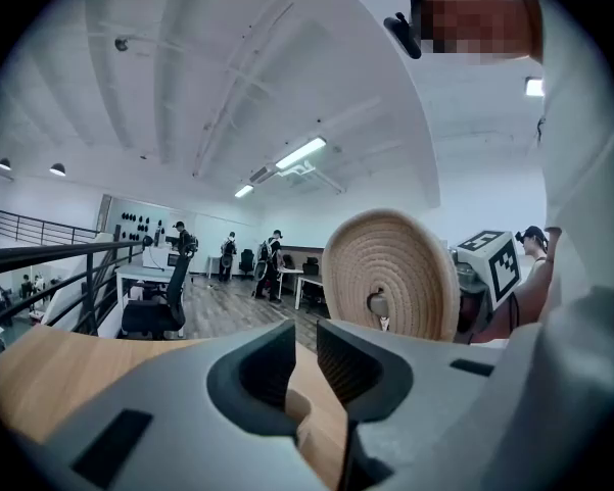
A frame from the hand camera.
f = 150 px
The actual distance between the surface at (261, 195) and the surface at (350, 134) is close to 3.92 m.
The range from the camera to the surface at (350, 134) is 2.25 m.
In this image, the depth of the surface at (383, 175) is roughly 2.84 m.
